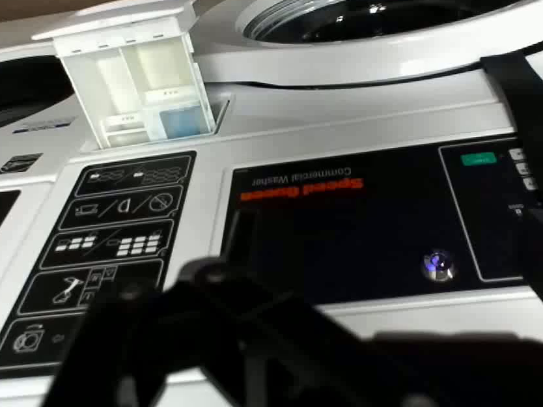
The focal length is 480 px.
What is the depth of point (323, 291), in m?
0.283
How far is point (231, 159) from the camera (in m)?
0.401
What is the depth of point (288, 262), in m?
0.304
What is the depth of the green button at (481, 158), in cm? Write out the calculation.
Physical size ≈ 2.4 cm
Endpoints: (461, 160), (496, 157)
Size in pixels = √((496 − 461)² + (160 − 157)²) = 35 px
Distance = focal length × physical size / size in pixels = 480 × 2.4 / 35 = 32.9 cm
